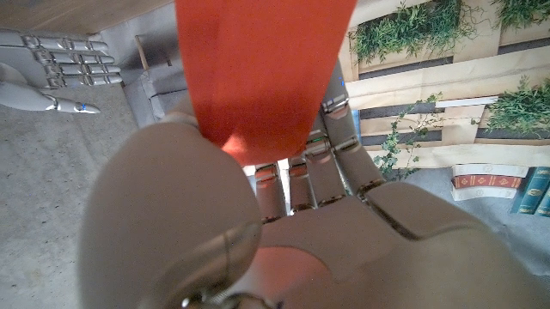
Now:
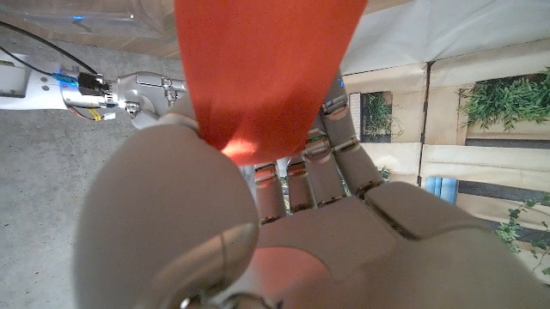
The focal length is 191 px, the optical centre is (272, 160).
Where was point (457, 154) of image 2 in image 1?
[355, 88]
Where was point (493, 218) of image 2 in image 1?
[383, 132]
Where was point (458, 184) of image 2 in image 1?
[359, 113]
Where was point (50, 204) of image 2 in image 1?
out of view
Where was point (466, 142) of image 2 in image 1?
[359, 77]
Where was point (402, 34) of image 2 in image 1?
out of view
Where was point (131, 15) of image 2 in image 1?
out of view
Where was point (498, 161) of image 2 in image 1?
[380, 88]
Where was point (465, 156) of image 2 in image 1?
[360, 89]
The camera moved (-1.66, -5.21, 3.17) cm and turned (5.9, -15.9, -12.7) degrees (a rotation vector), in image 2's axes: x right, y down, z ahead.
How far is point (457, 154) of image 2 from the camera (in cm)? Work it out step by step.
In image 1: (355, 88)
Lens distortion: small, but non-square pixels can throw off triangulation
Estimated depth ≈ 45.4 cm
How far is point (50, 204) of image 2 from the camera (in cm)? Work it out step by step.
In image 1: out of view, so can't triangulate
Estimated depth ≈ 64.3 cm
